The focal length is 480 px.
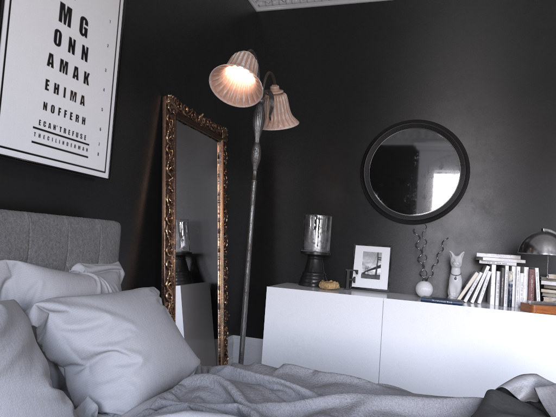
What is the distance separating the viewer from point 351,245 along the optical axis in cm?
436

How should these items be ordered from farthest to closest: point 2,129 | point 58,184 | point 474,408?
point 58,184
point 2,129
point 474,408

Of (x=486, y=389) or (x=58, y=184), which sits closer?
(x=58, y=184)

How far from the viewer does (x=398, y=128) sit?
425cm

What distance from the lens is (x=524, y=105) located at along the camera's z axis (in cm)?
400

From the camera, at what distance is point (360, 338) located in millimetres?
3630

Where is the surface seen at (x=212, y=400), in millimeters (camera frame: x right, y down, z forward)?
(-225, 624, 1642)

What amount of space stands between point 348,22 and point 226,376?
3.64 meters

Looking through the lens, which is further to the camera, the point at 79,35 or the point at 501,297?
the point at 501,297

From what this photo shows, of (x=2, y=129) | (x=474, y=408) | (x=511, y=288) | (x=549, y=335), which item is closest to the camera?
(x=474, y=408)

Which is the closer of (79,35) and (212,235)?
(79,35)

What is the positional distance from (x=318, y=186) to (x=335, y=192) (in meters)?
0.17

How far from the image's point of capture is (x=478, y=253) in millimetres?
3752

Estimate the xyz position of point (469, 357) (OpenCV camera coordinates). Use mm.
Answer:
(1349, 979, 3394)

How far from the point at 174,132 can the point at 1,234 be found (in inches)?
62.7

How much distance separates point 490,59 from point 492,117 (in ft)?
1.64

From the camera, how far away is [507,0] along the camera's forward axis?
4100mm

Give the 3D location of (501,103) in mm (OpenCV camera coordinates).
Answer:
(1883, -962, 4056)

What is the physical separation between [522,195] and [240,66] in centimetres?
267

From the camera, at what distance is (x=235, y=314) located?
465cm

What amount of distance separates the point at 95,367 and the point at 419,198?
3162 mm

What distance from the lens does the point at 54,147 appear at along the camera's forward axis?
90.1 inches

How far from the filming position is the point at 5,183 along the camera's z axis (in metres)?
2.10
